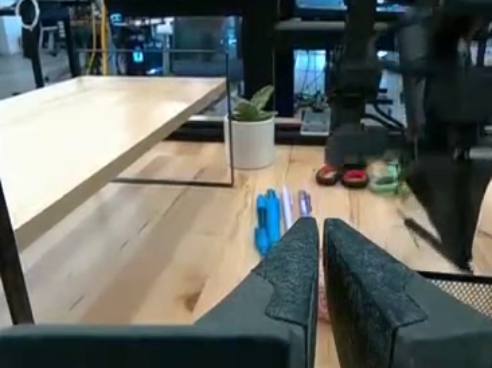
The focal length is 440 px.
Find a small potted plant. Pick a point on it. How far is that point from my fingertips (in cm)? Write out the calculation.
Where the fingertips would meet: at (323, 239), depth ≈ 11.0 cm
Small potted plant: at (250, 122), depth ≈ 63.5 cm
Forward = object depth - fingertip depth = 63.5 - 11.0 = 52.5 cm
Right of the fingertips ≈ -5.7 cm
Down from the fingertips ≈ -7.8 cm
Distance = √(forward² + right² + down²) = √(52.5² + (-5.7)² + (-7.8)²) = 53.4 cm
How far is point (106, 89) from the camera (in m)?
0.48
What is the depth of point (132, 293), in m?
0.38
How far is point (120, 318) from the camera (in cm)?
34.9
